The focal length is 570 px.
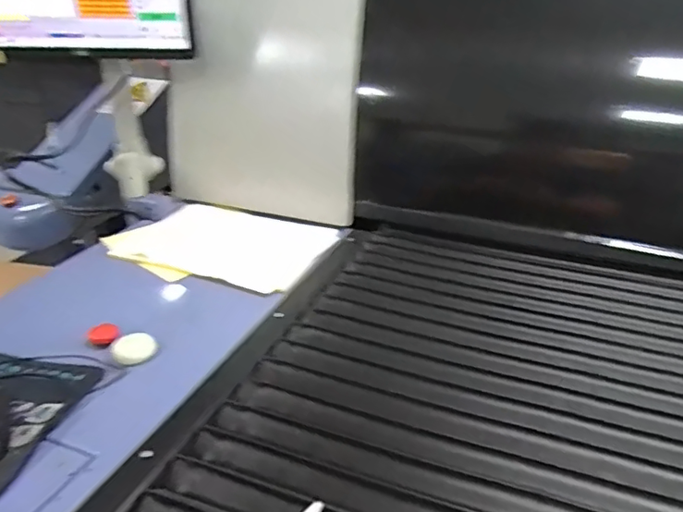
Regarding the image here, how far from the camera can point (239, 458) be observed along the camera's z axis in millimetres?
577

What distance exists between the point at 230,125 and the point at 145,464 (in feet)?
2.347

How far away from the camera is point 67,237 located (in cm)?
167.2

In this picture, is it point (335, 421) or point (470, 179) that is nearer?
point (335, 421)

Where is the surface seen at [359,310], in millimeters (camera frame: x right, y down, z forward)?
(26, 79, 829)

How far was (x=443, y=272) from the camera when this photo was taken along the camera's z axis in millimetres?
970

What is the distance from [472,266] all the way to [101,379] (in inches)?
23.94

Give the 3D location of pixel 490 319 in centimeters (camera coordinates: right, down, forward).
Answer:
(21.8, 9.3, 82.7)

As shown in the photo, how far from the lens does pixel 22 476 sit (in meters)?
0.540

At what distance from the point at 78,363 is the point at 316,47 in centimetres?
71.1

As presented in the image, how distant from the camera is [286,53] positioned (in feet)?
3.554

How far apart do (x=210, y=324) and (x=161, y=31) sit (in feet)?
1.625

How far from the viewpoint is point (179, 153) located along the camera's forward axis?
3.642 ft

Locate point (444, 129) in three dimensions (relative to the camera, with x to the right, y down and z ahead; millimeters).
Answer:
(274, -336, 1509)

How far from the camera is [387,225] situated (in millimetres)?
1066

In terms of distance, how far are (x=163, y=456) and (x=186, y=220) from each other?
584 mm

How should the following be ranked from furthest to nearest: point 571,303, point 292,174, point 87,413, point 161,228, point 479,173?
point 479,173
point 292,174
point 161,228
point 571,303
point 87,413

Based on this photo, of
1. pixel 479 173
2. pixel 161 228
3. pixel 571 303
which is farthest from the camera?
pixel 479 173

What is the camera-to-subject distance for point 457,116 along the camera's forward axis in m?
1.500

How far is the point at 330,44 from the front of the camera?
1.100 m

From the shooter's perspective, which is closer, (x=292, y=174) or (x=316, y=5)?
(x=316, y=5)

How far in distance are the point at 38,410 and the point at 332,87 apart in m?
0.778

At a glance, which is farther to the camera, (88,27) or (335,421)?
(88,27)
